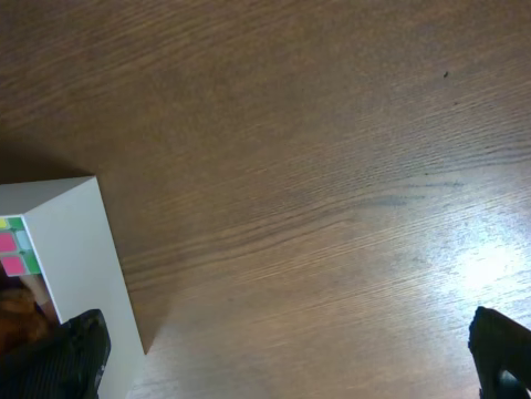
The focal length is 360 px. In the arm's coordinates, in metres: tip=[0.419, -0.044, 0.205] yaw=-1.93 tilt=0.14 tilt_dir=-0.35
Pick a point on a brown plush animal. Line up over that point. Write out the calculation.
Brown plush animal: at (2, 325)
Where the gripper would land: (283, 165)
Offset right in the image ≈ -0.232 m
Offset up in the image ≈ -0.127 m
Image right, in the arm's axes = (cos(yaw), sin(yaw)) = (cos(-1.93), sin(-1.93)) = (-0.352, -0.936)
Image up, in the arm's axes = (-sin(yaw), cos(yaw)) = (0.936, -0.352)
Move = offset right · image right + offset up · image up = -0.232 · (-0.352, -0.936) + (-0.127) · (0.936, -0.352) = (-0.037, 0.262) m
Goal = tip + move = (0.419, -0.044) + (-0.037, 0.262) = (0.382, 0.218) m
Distance to move = √((-0.037)² + 0.262²) = 0.265 m
Lined up already (within 0.02 m)? 0.265 ≥ 0.02, so no
